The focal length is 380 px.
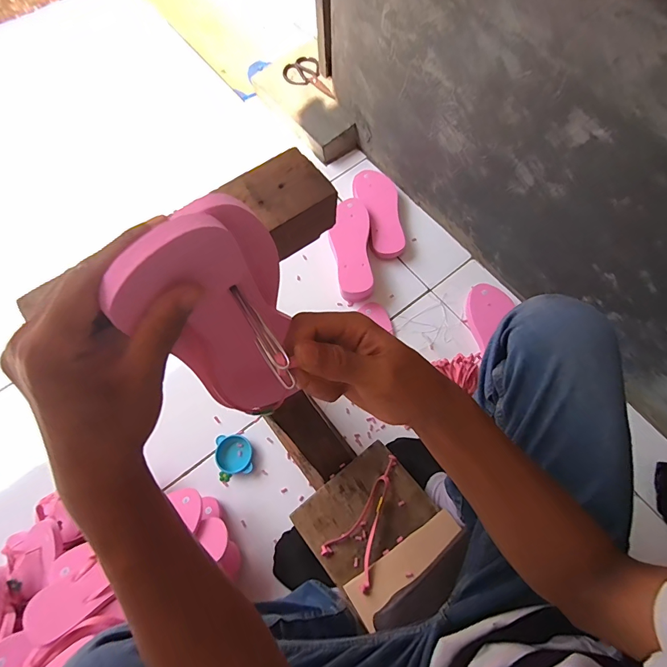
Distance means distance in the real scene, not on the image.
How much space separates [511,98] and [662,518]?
0.75 meters

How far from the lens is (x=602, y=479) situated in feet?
1.21

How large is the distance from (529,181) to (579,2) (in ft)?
0.80

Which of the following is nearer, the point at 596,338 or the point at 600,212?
the point at 596,338

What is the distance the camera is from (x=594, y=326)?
36.9 centimetres

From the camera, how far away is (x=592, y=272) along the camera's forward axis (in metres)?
0.65

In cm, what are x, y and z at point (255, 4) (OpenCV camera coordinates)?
(-27.7, -116.5, 134.3)

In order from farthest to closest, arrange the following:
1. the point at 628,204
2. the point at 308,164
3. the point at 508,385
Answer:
1. the point at 628,204
2. the point at 508,385
3. the point at 308,164

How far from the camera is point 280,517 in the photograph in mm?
704

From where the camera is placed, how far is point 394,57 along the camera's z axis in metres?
0.73

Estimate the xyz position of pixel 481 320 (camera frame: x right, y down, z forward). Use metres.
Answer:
(0.309, -0.027, 0.790)

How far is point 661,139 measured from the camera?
46.3cm

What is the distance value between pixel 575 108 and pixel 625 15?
111mm

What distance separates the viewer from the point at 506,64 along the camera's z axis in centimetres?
57.0

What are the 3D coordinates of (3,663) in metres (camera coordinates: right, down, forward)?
(-0.424, 0.424, 0.488)

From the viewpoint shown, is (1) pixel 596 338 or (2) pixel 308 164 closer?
(2) pixel 308 164

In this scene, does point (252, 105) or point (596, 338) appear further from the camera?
point (252, 105)

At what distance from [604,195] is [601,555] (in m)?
0.50

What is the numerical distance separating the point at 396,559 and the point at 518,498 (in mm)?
357

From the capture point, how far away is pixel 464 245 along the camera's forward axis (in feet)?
2.92

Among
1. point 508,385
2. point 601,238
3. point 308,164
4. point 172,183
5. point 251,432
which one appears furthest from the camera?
point 172,183

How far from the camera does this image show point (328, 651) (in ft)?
1.28

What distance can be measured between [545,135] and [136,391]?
66.5 cm
